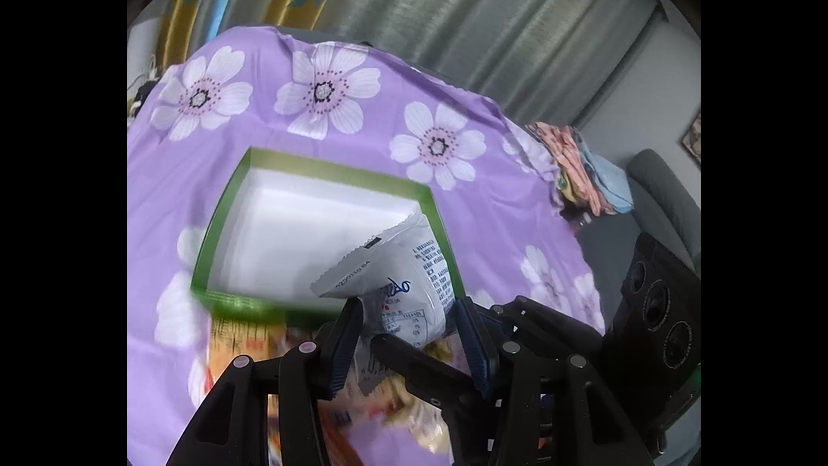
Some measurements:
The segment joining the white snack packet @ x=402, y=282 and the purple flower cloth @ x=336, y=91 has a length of 466 mm.
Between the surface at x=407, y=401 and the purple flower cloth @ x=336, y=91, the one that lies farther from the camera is the purple flower cloth @ x=336, y=91.
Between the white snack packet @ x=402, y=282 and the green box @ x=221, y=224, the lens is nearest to the white snack packet.
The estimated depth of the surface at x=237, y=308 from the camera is 147 mm.
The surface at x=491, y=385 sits 66 mm from the camera.
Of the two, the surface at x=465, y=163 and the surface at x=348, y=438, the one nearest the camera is the surface at x=348, y=438.
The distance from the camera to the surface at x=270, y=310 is 156 mm.
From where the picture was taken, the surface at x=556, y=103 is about 998 mm away.
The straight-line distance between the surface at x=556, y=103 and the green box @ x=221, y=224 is 1475 mm.
